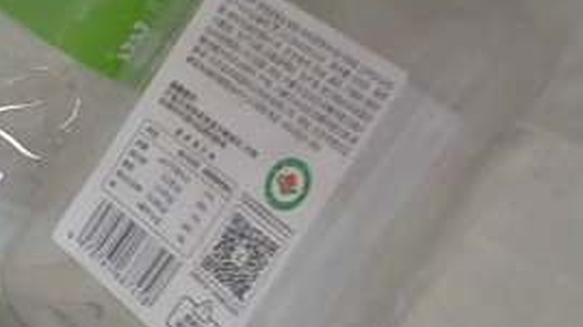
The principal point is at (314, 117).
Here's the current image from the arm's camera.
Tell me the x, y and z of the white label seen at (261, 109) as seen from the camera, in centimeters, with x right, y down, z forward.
(-1.3, -0.2, 20.8)
